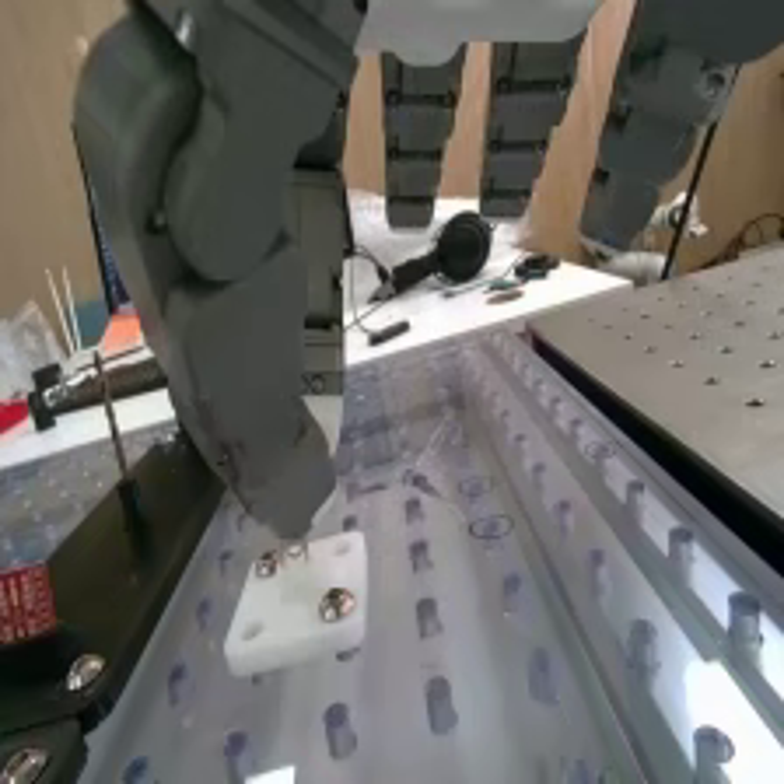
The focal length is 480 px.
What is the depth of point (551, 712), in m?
0.104
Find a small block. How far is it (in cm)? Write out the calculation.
Pixel: (281, 614)
Edges: (231, 617), (365, 589)
Apparent size = √((365 - 231)² + (617 - 589)²) = 137 px
Physical size ≈ 4.1 cm
Distance = focal length × physical size / apparent size = 480 × 4.1 / 137 = 14.4 cm
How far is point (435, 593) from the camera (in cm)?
14.3
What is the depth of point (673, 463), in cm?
18.7
